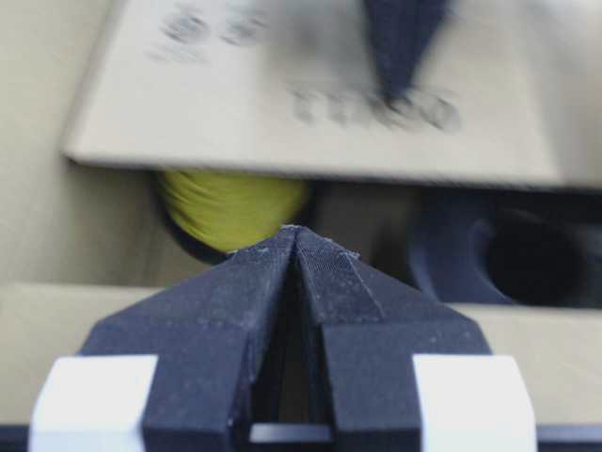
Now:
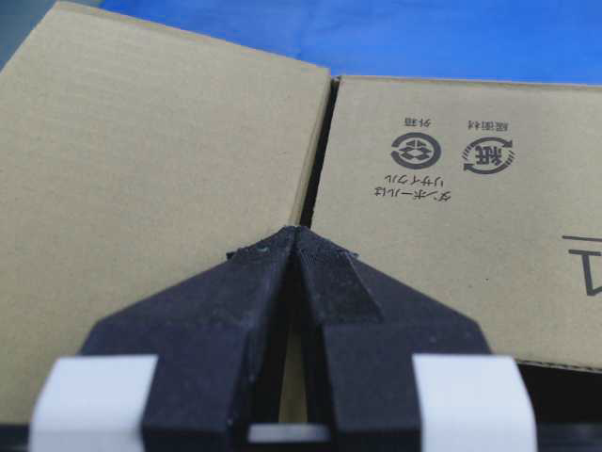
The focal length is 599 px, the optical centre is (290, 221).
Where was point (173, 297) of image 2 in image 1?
on the gripper
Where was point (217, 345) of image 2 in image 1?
on the gripper
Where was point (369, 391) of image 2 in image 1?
on the gripper
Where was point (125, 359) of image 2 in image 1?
on the gripper
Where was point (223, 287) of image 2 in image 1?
on the gripper
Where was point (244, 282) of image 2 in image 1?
on the gripper
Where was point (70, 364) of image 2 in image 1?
on the gripper
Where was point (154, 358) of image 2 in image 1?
on the gripper
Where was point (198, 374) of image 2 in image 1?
on the gripper
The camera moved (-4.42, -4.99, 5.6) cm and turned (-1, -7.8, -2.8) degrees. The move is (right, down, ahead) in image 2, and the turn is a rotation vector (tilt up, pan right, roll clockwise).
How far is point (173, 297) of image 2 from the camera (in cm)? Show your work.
Match in image 1: it moves with the camera, so can't triangulate
Depth by eye ≈ 9.1 cm
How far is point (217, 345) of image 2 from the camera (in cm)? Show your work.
Match in image 1: it moves with the camera, so can't triangulate
Depth by eye ≈ 7.3 cm
